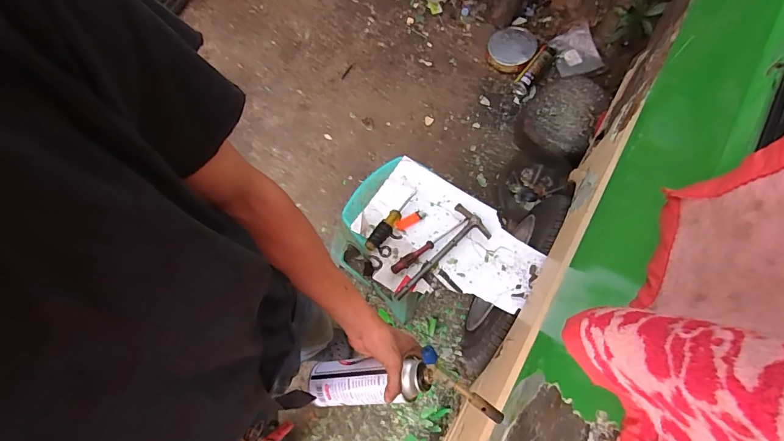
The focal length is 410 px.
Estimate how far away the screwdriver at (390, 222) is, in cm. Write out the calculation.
Edges: (416, 193), (365, 247)
Physical size parallel to the image plane ≈ 16.5 cm
Apparent size = √((416 - 365)² + (247 - 193)²) = 74 px
Distance = focal length × physical size / apparent size = 410 × 16.5 / 74 = 91.4 cm
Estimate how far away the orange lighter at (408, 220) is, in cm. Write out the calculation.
Edges: (396, 228), (423, 212)
Physical size parallel to the image plane ≈ 7.2 cm
Apparent size = √((423 - 396)² + (228 - 212)²) = 31 px
Distance = focal length × physical size / apparent size = 410 × 7.2 / 31 = 95.2 cm
